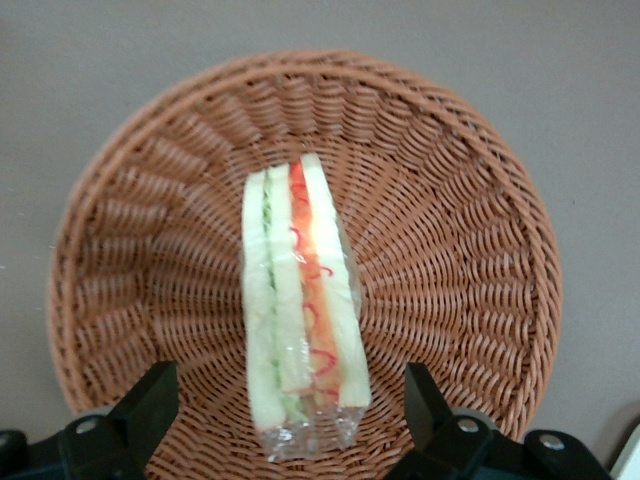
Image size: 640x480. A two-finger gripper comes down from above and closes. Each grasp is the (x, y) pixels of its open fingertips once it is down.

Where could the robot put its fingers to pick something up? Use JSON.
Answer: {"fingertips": [[222, 306], [379, 279]]}

